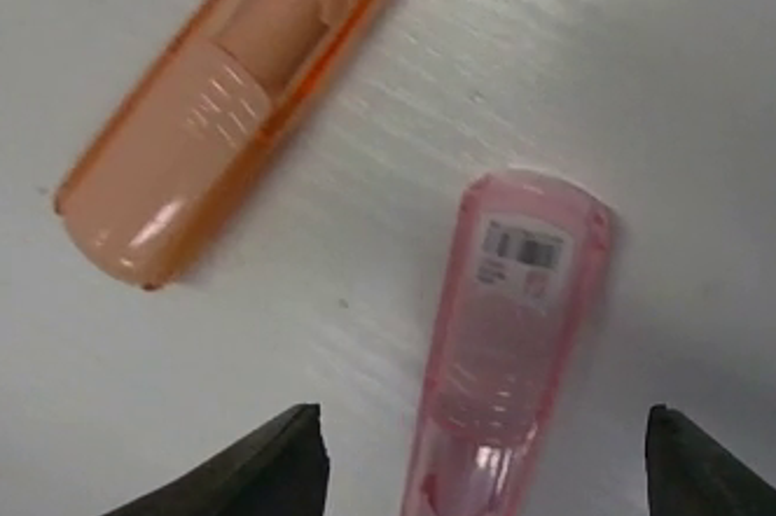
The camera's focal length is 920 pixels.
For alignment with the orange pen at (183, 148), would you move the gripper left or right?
left
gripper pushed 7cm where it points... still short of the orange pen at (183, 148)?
no
